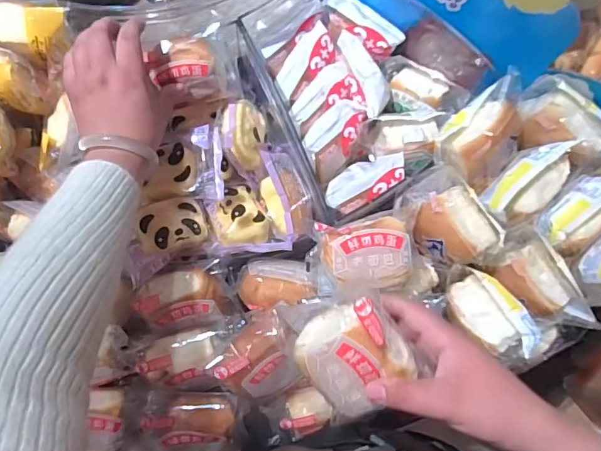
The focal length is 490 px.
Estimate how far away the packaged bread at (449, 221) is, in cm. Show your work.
Endpoints: (414, 181), (479, 263)
Physical span ~ 11.1 cm
Span in pixels = sqrt((479 - 414)**2 + (263 - 181)**2) = 105 px
Distance = focal length * physical span / span in pixels = 490 * 11.1 / 105 = 51.8 cm
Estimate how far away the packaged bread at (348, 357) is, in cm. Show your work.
Endpoints: (312, 315), (377, 409)
Physical span ~ 8.9 cm
Span in pixels = sqrt((377 - 312)**2 + (409 - 315)**2) = 114 px
Distance = focal length * physical span / span in pixels = 490 * 8.9 / 114 = 38.3 cm
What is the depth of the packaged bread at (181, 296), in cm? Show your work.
Endpoints: (132, 310), (224, 289)
Physical span ~ 10.6 cm
Span in pixels = sqrt((224 - 132)**2 + (310 - 289)**2) = 94 px
Distance = focal length * physical span / span in pixels = 490 * 10.6 / 94 = 55.3 cm
